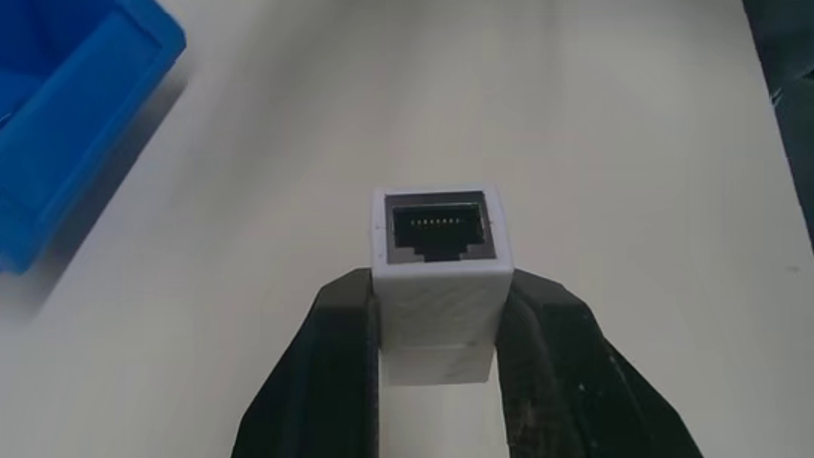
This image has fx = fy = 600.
### From this photo, how wide is the white coupler at column 436, row 274?
0.020 meters

